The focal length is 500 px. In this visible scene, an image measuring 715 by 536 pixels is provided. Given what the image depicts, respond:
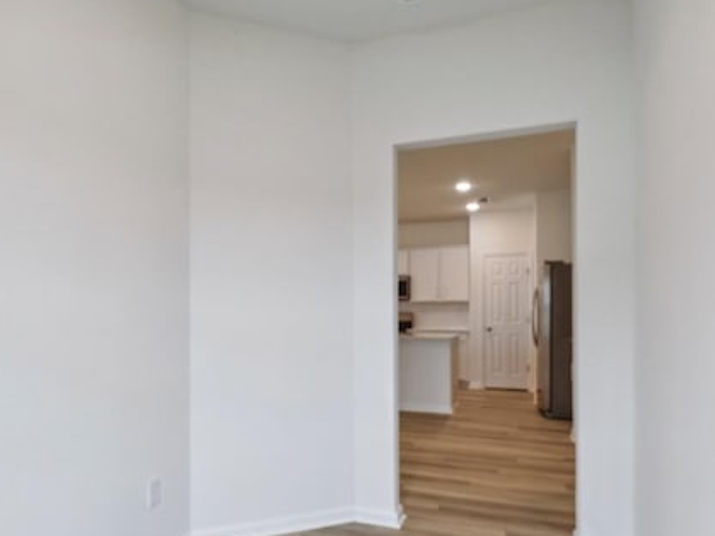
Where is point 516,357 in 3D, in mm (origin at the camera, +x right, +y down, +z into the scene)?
(2343, 1380, 7886)

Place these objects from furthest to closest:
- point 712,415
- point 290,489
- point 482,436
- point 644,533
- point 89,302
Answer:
point 482,436 > point 290,489 > point 644,533 > point 89,302 > point 712,415

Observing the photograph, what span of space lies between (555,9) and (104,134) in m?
2.38

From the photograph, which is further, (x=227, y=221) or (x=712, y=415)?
(x=227, y=221)

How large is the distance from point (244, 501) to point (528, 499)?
1.91 meters

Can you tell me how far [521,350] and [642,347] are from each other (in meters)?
5.66

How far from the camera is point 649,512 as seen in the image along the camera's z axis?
7.42 ft

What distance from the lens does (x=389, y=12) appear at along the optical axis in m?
2.82

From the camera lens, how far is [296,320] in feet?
9.30

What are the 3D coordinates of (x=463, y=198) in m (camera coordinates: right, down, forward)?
(1.40, -0.93, 7.17)

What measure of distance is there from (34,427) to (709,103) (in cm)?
240

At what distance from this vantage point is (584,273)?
8.95 ft

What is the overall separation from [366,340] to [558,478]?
6.63 ft

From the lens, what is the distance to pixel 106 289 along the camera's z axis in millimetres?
2017

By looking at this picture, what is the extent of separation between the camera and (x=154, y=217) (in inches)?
92.4

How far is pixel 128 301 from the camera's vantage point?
214 centimetres

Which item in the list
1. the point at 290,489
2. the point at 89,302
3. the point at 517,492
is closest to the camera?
the point at 89,302

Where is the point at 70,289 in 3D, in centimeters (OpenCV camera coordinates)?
(-114, 8, 183)

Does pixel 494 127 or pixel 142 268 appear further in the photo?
pixel 494 127

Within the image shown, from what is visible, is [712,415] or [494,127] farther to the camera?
[494,127]

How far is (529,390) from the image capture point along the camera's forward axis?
7713 mm

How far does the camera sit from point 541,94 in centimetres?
285

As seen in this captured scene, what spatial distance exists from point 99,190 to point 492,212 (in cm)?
682
